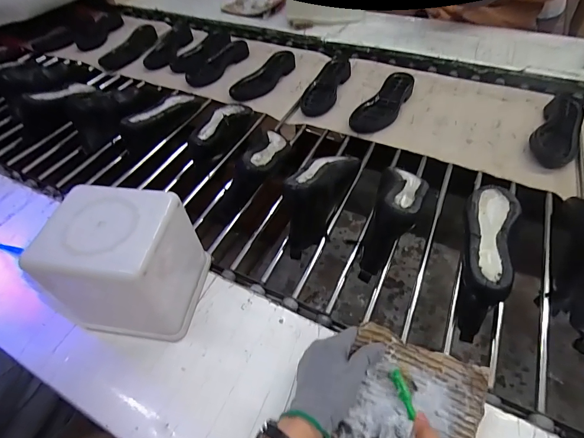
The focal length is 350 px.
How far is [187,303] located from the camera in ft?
1.59

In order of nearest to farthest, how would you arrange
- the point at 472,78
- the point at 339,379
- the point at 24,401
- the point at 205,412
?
the point at 339,379 → the point at 205,412 → the point at 24,401 → the point at 472,78

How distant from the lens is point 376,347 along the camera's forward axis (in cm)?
42.4

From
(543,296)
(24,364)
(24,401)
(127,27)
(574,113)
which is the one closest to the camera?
(24,364)

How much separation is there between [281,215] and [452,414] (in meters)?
0.40

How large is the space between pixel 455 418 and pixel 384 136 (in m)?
0.57

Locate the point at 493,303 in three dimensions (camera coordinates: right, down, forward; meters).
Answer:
(0.283, 0.119, 0.494)

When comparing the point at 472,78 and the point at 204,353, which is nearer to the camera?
the point at 204,353

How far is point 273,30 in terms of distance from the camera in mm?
1117

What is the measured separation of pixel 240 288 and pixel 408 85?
0.67 meters

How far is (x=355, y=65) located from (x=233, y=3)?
2.022 feet

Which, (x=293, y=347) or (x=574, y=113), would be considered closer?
(x=293, y=347)

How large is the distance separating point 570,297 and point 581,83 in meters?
0.65

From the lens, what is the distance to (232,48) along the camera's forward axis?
1.06 meters

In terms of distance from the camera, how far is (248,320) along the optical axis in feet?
1.59

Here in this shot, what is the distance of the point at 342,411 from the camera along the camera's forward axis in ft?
1.22

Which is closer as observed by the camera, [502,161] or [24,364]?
[24,364]

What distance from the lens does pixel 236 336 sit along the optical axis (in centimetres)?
47.2

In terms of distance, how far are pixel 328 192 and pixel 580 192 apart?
48.0 cm

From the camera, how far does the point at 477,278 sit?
1.593 ft

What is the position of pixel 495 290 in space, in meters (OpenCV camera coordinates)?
(0.276, 0.098, 0.477)

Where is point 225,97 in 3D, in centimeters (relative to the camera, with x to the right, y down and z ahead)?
(-18.3, -33.3, 95.2)

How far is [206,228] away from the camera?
2.058 feet
